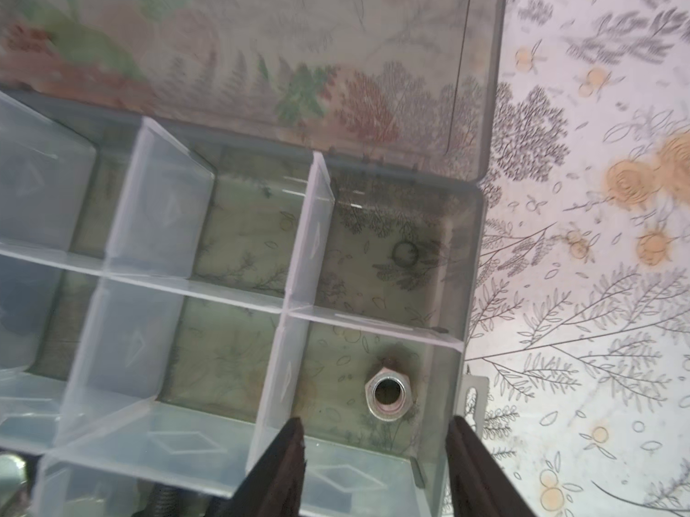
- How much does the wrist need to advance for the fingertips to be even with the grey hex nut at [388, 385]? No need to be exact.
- ~6cm.
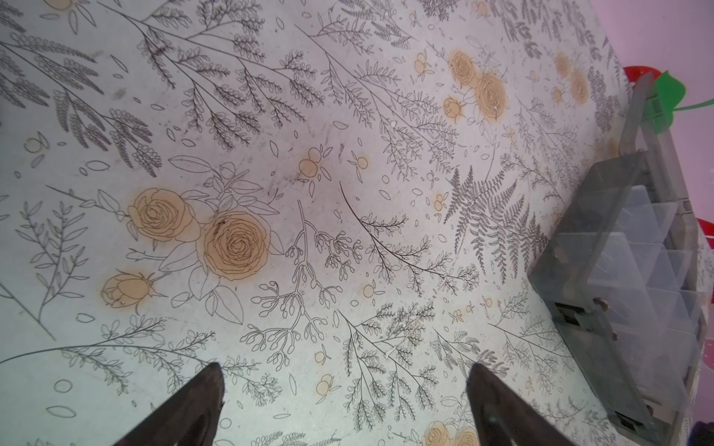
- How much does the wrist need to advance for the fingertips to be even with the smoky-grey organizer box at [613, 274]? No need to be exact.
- ~15cm.
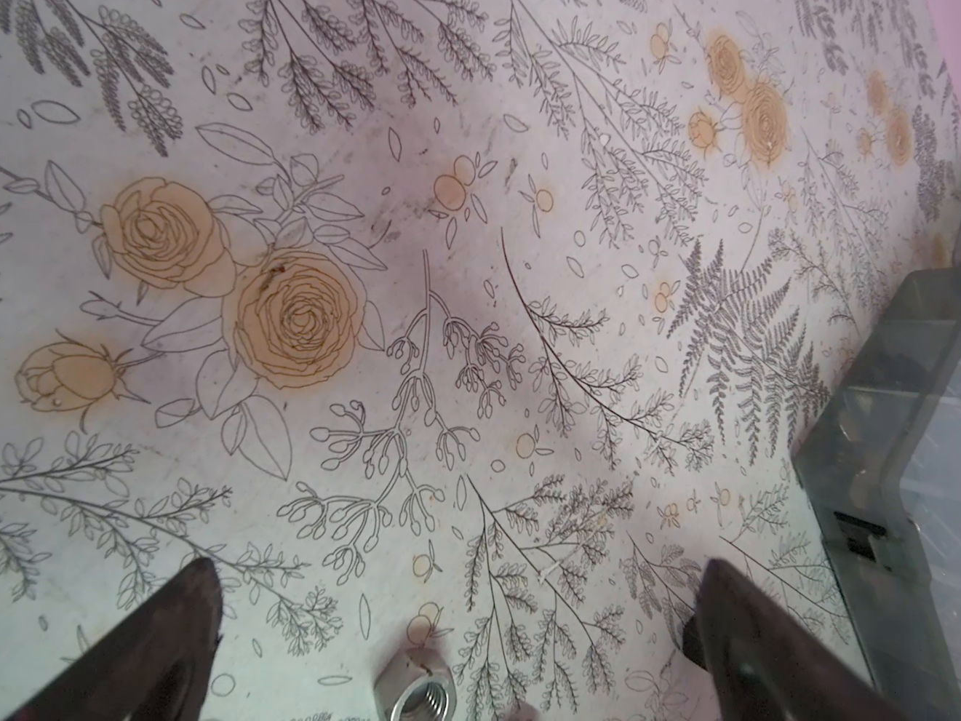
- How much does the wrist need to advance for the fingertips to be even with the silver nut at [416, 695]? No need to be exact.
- ~3cm.
